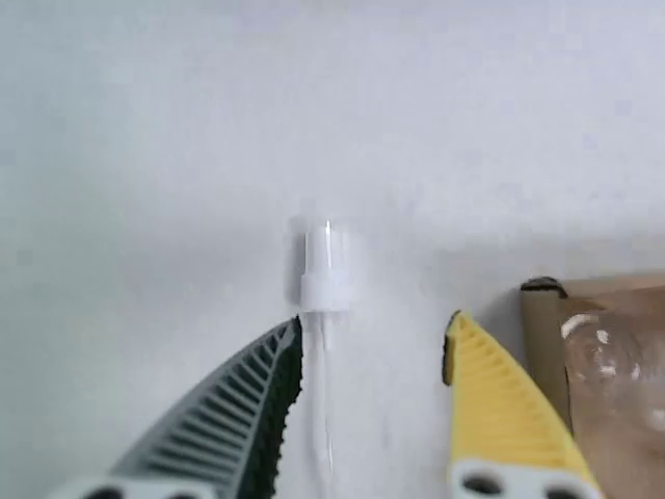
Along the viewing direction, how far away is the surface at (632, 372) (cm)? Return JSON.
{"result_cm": 19.2}
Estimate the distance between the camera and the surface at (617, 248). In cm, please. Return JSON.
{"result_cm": 20.1}
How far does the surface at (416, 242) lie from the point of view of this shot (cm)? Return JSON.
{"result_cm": 20.5}
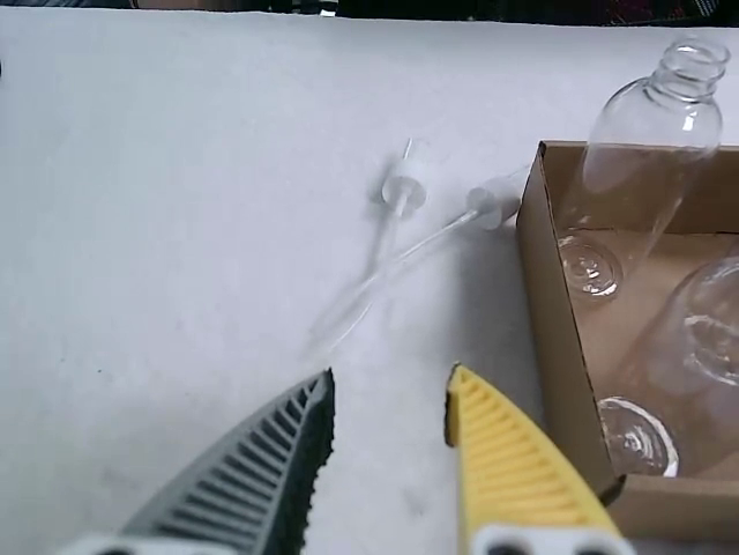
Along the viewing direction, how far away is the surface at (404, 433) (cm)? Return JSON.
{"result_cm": 18.9}
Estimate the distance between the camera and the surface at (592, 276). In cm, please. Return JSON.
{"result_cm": 22.3}
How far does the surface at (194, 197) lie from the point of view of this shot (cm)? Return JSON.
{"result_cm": 24.9}
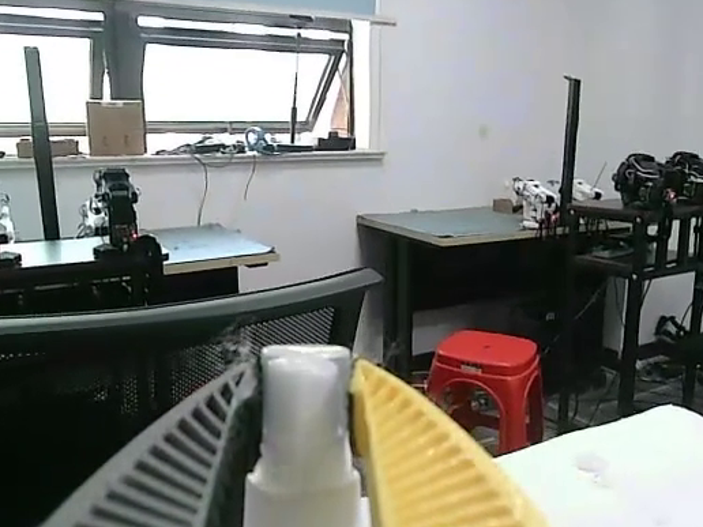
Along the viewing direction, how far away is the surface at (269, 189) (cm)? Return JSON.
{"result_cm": 206.1}
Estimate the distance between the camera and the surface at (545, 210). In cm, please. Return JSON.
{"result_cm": 188.8}
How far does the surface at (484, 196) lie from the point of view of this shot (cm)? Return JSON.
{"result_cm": 245.1}
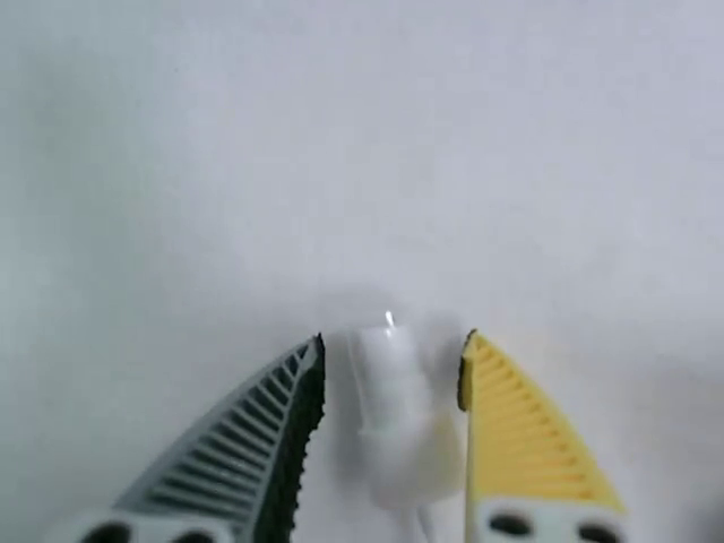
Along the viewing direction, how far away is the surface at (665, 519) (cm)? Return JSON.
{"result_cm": 14.2}
